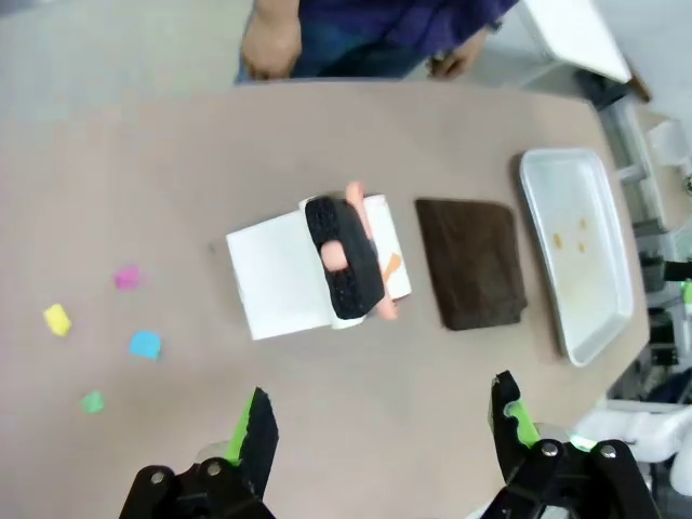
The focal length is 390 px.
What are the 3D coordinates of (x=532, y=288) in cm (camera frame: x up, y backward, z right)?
(-3.5, -55.2, 28.4)

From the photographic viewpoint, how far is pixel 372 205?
37.1 cm

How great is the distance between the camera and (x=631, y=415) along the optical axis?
2.262 feet

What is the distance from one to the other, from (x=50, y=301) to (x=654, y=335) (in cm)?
240.3

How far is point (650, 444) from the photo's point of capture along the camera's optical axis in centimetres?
59.8

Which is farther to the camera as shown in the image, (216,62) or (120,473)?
(216,62)

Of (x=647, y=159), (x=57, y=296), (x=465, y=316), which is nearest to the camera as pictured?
(x=57, y=296)

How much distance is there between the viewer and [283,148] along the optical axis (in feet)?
1.318

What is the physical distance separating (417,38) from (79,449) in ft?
2.143

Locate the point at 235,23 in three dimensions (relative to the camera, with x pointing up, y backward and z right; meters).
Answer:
(0.899, -1.225, -0.412)

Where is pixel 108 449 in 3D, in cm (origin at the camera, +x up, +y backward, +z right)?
(-16.7, -28.3, -21.5)

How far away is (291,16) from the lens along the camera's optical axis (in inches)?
16.97

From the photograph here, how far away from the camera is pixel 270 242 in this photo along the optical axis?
341 mm

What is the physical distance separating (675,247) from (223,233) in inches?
80.80

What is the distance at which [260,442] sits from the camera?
0.370 ft

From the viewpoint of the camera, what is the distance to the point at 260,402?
0.414ft

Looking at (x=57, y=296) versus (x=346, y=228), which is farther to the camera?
(x=57, y=296)

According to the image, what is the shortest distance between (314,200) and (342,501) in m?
0.326

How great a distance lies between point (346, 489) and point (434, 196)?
366mm

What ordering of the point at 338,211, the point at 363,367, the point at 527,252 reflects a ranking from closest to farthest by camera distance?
the point at 338,211
the point at 363,367
the point at 527,252

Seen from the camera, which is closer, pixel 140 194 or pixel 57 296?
pixel 57 296

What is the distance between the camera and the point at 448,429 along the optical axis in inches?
17.67

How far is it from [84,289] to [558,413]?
680mm
